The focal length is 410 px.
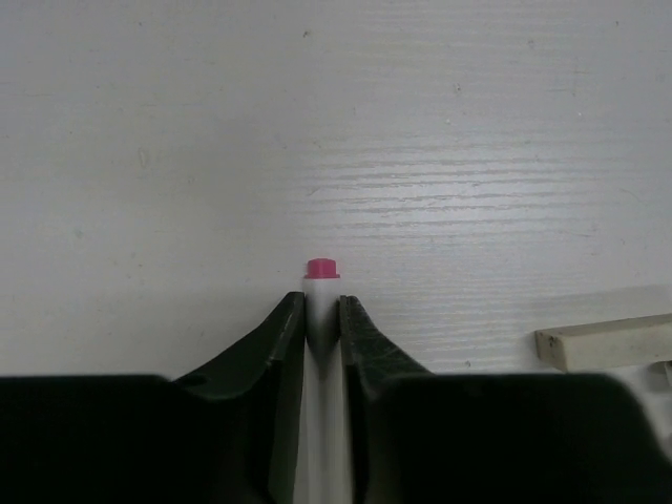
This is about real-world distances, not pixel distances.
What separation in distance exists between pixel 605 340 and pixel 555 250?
0.036m

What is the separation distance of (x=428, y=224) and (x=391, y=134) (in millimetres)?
37

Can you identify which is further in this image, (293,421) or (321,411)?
(321,411)

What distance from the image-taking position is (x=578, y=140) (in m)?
0.153

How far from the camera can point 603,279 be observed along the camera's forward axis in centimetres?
15.0

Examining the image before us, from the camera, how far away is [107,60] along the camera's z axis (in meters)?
0.159

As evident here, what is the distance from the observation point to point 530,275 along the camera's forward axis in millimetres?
151

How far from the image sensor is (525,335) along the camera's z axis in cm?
15.0

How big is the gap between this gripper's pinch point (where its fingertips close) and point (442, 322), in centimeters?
4.5

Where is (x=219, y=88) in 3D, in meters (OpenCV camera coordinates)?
(-0.046, -0.065, 0.158)

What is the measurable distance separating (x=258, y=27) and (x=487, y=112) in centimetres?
9.4

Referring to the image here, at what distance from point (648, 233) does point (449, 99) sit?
89 mm

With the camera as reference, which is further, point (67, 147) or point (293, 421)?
point (67, 147)

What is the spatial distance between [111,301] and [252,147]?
79mm

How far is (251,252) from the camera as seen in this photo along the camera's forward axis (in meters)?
0.154

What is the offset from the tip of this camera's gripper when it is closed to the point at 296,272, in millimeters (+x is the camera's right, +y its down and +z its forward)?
(-10, -11, 4)

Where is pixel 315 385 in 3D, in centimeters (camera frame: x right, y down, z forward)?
(-0.8, 4.5, 14.6)

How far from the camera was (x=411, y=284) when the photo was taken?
0.499 feet

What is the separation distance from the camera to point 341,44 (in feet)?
0.515

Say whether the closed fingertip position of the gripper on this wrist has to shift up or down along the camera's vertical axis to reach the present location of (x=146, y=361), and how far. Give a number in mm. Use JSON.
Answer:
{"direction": "down", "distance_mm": 23}

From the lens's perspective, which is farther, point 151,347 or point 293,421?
point 151,347

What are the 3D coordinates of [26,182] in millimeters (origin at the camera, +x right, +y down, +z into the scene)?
(-122, -29, 158)

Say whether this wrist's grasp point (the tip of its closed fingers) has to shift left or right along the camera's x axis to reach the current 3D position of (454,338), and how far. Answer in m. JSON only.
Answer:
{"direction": "right", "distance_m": 0.048}

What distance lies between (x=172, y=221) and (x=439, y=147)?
105mm

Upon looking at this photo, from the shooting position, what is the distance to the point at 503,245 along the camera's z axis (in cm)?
15.2
